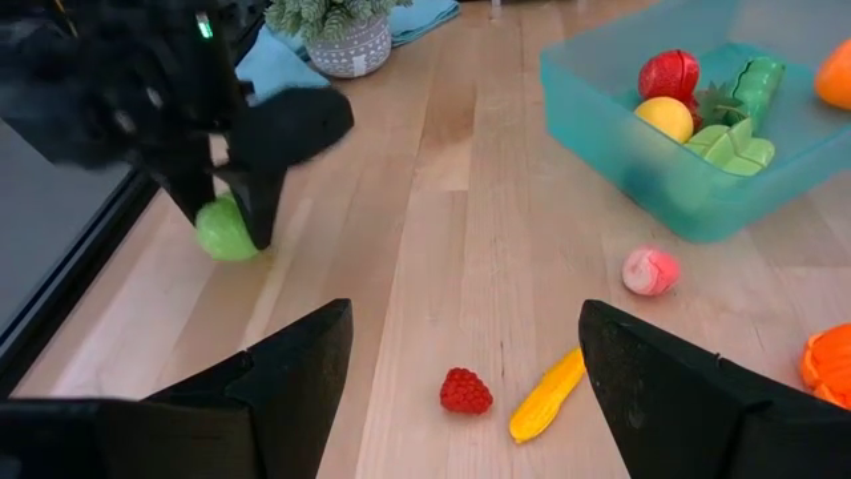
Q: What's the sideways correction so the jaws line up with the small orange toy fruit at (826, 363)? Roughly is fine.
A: Approximately 18 cm to the right.
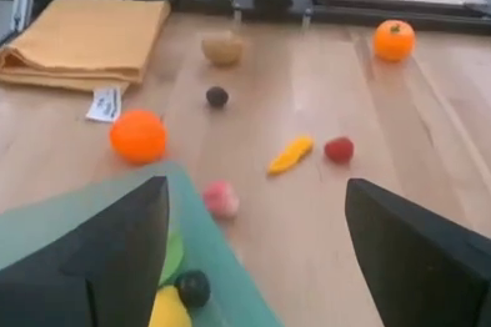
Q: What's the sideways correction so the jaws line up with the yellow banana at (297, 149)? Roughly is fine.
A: Approximately 6 cm to the right.
